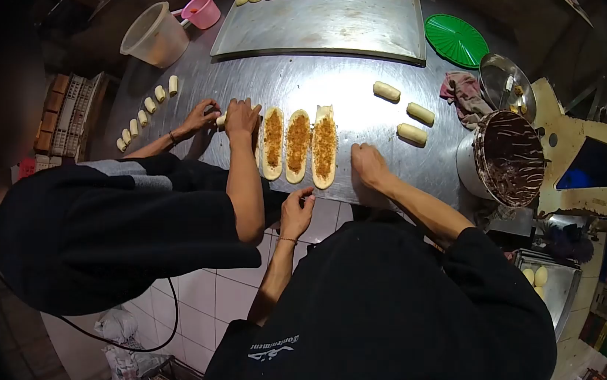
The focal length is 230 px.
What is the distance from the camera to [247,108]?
0.560 m

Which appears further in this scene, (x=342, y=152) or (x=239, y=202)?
(x=342, y=152)

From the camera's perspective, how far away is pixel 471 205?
499 millimetres

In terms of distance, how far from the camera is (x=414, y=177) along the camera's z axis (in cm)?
54.6

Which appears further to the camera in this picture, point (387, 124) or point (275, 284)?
point (387, 124)

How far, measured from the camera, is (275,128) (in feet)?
2.027

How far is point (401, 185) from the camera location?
432mm

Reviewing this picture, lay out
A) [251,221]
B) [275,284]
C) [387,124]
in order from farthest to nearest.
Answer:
[387,124]
[275,284]
[251,221]

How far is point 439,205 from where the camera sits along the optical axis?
1.199 ft

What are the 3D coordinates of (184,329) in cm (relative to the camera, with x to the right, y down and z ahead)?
(-111.3, 123.5, 157.9)

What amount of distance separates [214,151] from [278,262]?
1.353 feet

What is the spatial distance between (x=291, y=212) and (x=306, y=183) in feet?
0.413

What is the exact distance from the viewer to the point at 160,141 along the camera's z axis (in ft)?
1.676

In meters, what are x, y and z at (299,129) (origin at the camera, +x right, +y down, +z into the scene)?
(-0.011, -0.164, 0.607)

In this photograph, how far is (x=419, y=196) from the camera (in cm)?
39.8

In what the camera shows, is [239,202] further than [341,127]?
No

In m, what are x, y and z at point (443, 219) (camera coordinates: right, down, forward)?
(0.246, 0.050, 0.345)

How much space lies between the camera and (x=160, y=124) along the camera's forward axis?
731mm

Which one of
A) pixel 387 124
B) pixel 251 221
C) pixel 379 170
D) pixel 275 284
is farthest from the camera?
pixel 387 124

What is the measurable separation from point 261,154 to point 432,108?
506mm

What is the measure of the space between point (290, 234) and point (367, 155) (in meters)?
0.241

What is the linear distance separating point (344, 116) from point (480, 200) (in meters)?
0.447

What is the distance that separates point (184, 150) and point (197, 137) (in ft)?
0.226
